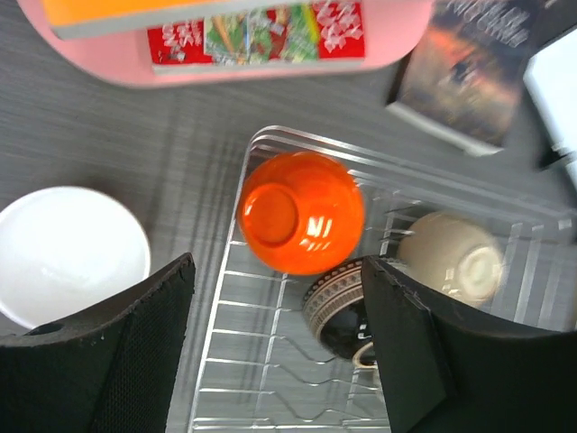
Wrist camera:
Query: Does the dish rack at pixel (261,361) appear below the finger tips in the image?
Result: yes
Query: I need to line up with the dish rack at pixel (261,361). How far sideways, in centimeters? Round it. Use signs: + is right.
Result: -3
